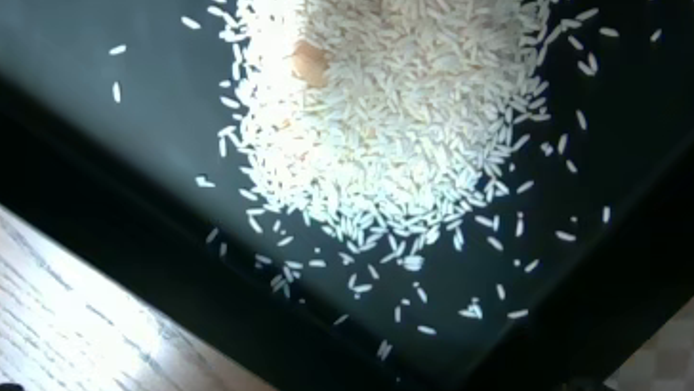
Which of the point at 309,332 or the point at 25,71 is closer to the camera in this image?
the point at 25,71

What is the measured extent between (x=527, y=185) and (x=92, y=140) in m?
0.150

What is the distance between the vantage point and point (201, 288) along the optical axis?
0.203 metres

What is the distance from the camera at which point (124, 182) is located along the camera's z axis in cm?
20.9

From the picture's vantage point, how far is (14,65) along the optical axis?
196 mm

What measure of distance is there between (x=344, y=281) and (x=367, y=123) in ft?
0.192

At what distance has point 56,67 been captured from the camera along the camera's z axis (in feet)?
0.646

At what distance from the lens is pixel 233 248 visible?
21.9 cm

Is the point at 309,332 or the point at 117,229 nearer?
the point at 117,229

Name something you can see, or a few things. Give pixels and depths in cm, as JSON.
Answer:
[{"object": "black tray", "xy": [0, 23], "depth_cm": 19.2}]

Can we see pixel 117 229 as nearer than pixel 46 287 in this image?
Yes

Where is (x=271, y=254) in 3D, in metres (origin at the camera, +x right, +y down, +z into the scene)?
(-0.027, 0.021, 0.221)

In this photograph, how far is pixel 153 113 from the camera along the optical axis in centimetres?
20.3

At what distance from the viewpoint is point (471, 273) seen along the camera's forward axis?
22.7 centimetres

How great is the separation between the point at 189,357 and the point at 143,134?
0.089 m

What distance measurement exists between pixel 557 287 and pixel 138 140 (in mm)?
157

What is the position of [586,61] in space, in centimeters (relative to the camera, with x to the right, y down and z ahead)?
(7.7, -4.3, 20.7)

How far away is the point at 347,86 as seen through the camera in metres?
0.203
